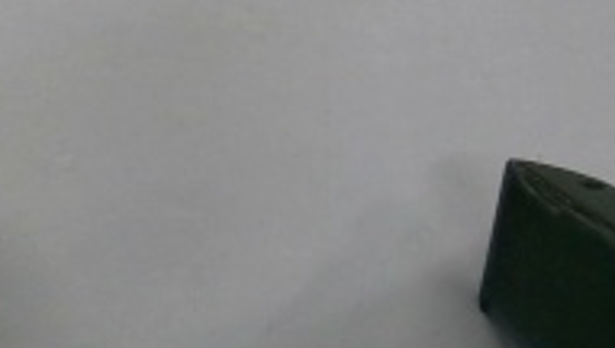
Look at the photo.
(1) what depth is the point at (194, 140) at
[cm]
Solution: About 11.5 cm from the camera.
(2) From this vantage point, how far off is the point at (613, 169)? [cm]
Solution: I'd estimate 12.7 cm.
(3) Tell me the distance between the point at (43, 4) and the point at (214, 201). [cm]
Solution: ~5.0 cm
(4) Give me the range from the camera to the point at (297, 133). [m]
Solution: It's 0.120 m away.
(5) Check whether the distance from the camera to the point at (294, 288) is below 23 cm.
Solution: yep
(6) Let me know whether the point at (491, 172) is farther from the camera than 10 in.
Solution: nope
